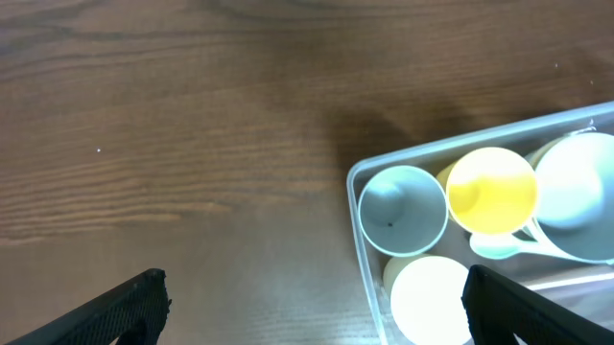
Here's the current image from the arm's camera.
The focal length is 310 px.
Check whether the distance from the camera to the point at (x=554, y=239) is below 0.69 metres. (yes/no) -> Yes.
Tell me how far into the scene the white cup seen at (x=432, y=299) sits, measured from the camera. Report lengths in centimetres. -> Close to 26.1 centimetres.
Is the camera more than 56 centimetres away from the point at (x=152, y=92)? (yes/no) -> No.
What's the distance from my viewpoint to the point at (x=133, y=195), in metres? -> I'd estimate 0.361 metres.
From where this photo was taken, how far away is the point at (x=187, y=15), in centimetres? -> The point at (x=187, y=15) sits about 37.3 centimetres away.
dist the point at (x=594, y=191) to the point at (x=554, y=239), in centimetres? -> Around 6.8 centimetres, point to point.
